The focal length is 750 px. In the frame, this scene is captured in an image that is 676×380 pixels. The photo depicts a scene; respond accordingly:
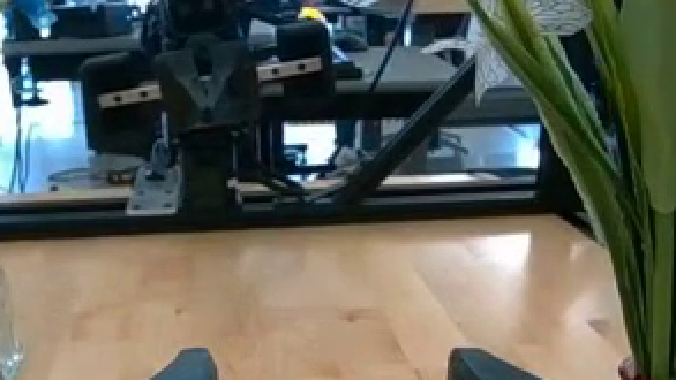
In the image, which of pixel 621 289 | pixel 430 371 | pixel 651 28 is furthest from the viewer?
pixel 430 371

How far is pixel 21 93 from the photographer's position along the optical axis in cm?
132.8

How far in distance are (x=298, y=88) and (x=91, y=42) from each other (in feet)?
2.72

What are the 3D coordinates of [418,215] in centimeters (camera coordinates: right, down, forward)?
(8.4, 2.9, 81.0)

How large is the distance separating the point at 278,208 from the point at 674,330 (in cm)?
58.4

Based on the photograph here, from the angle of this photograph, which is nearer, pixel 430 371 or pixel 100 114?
pixel 430 371

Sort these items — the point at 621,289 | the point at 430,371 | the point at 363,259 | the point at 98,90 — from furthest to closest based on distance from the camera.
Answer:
the point at 363,259, the point at 98,90, the point at 430,371, the point at 621,289

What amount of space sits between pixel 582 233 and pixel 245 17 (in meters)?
0.40

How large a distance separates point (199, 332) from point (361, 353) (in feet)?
0.40

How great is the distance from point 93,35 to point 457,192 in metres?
0.79

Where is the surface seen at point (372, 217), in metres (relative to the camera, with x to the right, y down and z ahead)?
(0.034, 0.031, 0.801)

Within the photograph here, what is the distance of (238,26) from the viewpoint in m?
0.59

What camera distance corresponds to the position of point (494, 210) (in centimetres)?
82.9

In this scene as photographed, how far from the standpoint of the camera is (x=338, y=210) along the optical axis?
79.3 centimetres

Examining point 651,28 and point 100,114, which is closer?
point 651,28

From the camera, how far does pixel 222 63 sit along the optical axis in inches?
22.16

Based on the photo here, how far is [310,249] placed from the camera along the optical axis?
0.71 meters

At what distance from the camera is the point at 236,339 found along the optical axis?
1.752 feet

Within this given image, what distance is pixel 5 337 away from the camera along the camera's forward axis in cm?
46.6

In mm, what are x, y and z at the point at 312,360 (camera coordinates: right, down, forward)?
(-18, 118, 506)

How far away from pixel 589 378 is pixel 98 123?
1.362ft

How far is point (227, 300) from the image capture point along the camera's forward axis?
0.60m

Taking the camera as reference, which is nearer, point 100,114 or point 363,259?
point 100,114
